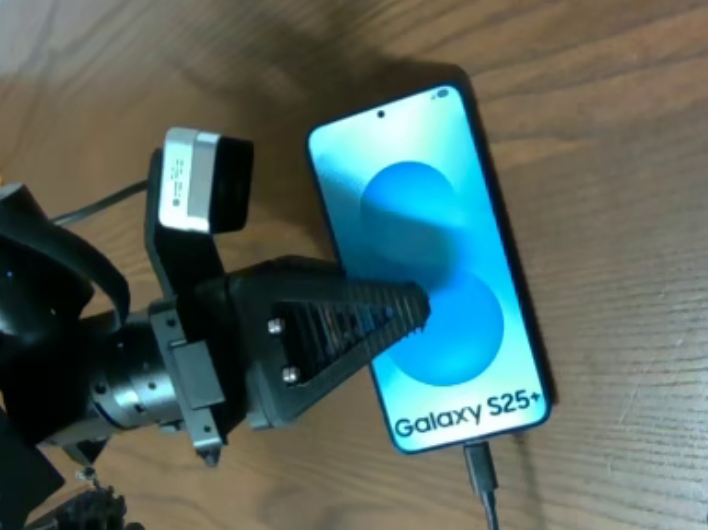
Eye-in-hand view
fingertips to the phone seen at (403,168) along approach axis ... 20.2cm.
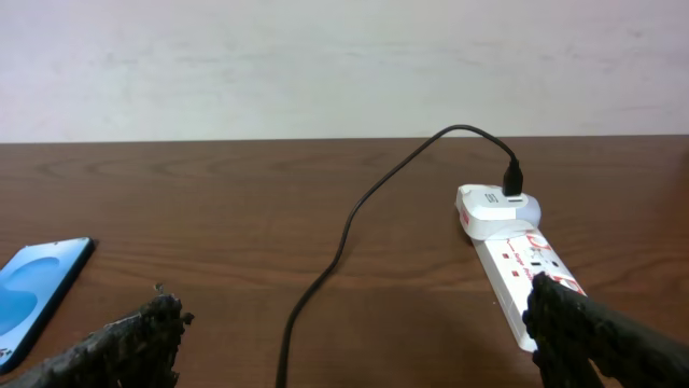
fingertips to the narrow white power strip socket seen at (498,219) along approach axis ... 21.2cm.
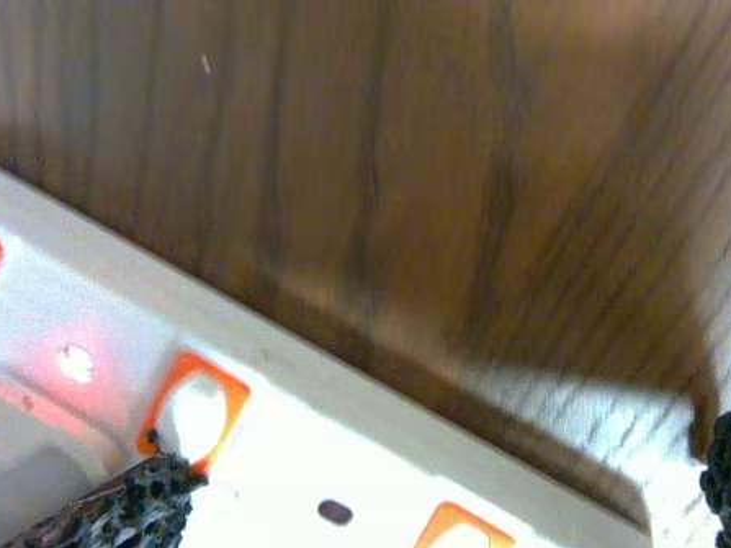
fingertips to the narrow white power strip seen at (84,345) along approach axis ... 1.1cm.
